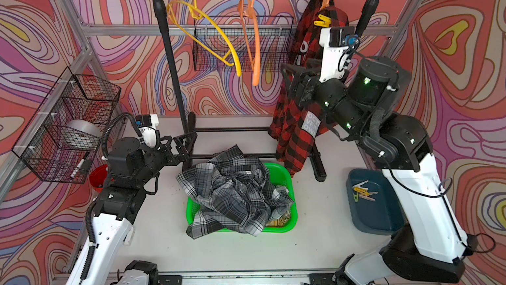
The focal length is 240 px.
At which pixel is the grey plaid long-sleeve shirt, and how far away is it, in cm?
(233, 192), 76.9 cm
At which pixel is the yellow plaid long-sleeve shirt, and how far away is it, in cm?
(276, 223), 83.8 cm
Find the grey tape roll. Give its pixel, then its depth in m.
(79, 132), 0.701 m
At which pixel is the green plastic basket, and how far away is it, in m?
(280, 175), 0.922 m
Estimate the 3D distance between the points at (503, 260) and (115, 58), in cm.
136.4
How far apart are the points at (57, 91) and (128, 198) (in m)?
0.52
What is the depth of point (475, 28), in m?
0.64
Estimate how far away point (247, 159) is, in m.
0.89
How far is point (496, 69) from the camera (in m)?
0.59
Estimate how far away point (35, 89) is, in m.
0.70
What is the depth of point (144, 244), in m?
0.83
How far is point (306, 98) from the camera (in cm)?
46.3
